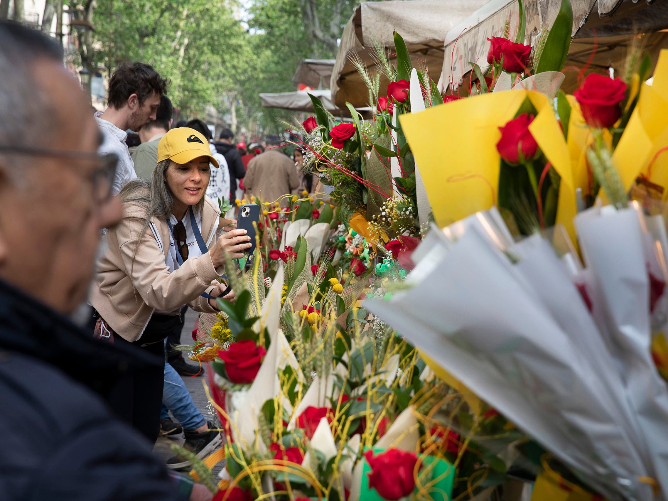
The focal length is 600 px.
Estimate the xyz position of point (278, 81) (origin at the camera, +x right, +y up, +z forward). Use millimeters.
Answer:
(-2699, 8254, 29189)

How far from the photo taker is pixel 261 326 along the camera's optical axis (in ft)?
4.82

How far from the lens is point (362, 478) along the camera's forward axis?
1.23 m

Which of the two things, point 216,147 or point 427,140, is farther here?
point 216,147

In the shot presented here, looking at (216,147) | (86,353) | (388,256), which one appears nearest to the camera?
(86,353)

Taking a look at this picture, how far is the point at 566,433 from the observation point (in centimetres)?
103

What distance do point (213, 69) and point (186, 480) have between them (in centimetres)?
3267

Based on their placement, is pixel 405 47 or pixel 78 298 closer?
pixel 78 298

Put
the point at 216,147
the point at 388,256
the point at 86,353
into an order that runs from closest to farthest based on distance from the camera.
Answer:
the point at 86,353
the point at 388,256
the point at 216,147

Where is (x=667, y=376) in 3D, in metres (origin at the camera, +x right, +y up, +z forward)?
(0.58, -0.22, 1.03)

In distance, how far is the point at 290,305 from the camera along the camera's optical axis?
2210 millimetres

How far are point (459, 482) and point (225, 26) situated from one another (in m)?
29.9

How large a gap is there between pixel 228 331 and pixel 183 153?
101 centimetres

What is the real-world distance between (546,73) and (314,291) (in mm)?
1153

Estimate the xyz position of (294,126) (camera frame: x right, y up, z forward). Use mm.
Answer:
(-213, 668, 3208)

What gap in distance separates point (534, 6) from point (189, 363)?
14.4 feet

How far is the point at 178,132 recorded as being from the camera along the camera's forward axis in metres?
3.07

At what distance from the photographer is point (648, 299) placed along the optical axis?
98 centimetres

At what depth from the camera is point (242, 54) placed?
30.9 metres

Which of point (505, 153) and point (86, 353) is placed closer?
point (86, 353)

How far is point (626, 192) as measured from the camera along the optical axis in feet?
3.56

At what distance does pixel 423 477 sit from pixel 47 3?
16.1 metres

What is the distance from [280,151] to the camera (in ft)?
32.0
